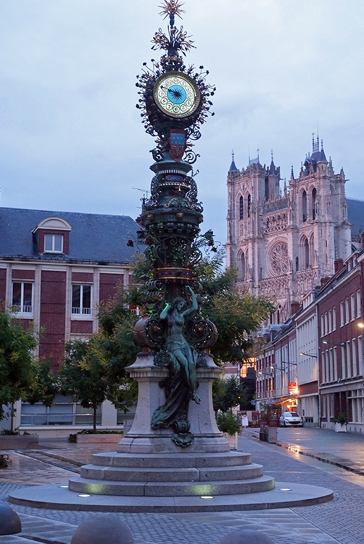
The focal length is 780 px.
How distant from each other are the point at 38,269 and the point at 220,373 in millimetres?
29759

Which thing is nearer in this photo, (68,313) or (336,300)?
(68,313)

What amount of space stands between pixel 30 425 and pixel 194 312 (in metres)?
28.5

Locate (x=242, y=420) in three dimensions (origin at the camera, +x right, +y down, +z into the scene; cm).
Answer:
(477, 1163, 6095)

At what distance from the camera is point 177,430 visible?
1442 cm

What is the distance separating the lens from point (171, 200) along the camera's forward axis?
15.9 meters

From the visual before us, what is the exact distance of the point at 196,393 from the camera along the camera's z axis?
48.7ft

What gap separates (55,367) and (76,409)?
262 cm

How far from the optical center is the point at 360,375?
169 ft

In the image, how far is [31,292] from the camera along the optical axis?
43.8 m

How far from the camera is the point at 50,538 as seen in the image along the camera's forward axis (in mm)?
9803

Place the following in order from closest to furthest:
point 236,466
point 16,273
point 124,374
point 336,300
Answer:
point 236,466, point 124,374, point 16,273, point 336,300

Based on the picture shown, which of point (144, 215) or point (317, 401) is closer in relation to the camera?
point (144, 215)

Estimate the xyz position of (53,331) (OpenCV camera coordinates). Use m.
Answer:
(-7.15, 3.32, 43.47)

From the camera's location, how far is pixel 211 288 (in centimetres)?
2841

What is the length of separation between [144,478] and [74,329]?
3094 cm

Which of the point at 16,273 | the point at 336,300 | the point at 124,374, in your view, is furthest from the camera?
the point at 336,300

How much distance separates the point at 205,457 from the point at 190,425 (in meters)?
0.92

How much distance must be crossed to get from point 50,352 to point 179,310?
95.6ft

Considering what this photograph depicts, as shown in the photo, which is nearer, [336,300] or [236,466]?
[236,466]

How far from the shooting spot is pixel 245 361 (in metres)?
31.4

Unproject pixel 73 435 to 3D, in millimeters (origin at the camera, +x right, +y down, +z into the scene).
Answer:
(-5232, 7884, 37687)

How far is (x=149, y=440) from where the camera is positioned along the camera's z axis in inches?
565
